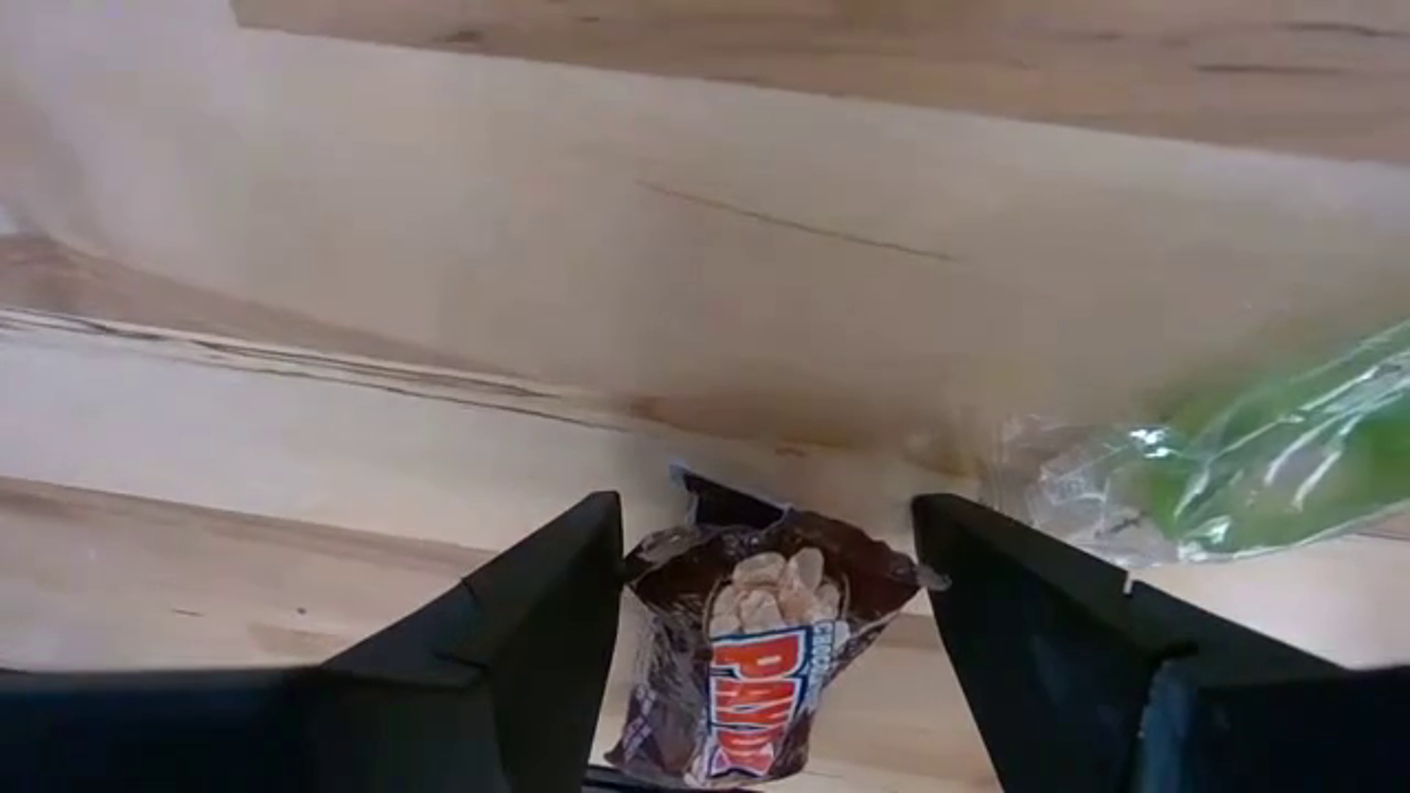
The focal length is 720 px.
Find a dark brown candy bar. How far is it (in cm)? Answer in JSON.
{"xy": [761, 639], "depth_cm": 8.8}
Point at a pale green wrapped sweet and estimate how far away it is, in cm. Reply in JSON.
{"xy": [1234, 463], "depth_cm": 9.6}
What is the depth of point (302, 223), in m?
0.091
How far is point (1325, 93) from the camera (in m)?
0.069
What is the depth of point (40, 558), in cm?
15.5
